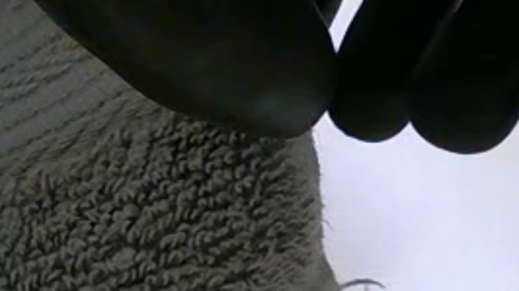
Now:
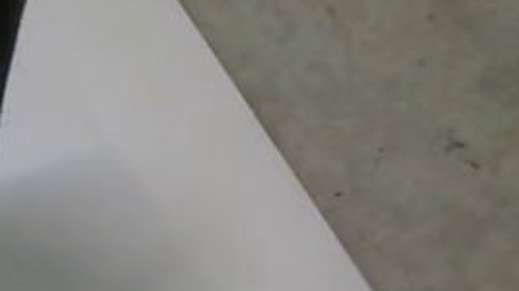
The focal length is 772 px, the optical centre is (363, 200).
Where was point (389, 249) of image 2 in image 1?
out of view
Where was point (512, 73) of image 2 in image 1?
out of view
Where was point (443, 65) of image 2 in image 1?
out of view
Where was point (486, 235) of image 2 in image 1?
out of view
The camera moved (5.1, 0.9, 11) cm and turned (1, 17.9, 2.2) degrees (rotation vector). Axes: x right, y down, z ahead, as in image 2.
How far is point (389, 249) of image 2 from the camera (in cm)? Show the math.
Match in image 1: out of view, so can't triangulate
Estimated depth ≈ 54.4 cm
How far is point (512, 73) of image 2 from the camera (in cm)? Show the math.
Match in image 1: out of view, so can't triangulate
Estimated depth ≈ 49.2 cm
